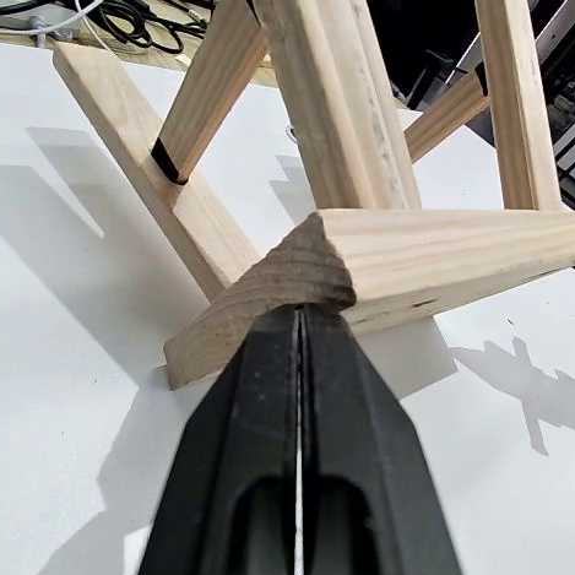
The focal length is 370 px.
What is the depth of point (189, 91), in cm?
18.3
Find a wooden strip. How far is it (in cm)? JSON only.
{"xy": [190, 215], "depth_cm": 21.2}
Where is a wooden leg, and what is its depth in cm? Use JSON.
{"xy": [335, 88], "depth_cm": 11.9}
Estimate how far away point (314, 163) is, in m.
0.126
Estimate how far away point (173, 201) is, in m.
0.211
